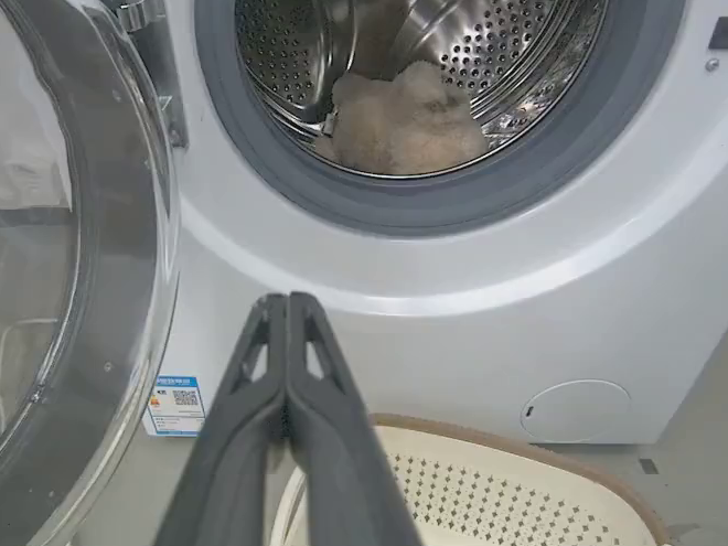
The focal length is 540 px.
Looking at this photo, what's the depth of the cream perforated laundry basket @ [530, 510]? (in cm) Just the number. 54.0
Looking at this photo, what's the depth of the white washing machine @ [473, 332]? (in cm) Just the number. 54.2
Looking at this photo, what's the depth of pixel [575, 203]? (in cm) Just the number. 47.9
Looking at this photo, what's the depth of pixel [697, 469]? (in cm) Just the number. 67.5
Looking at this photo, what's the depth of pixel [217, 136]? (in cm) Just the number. 42.7
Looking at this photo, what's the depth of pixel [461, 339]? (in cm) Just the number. 54.8
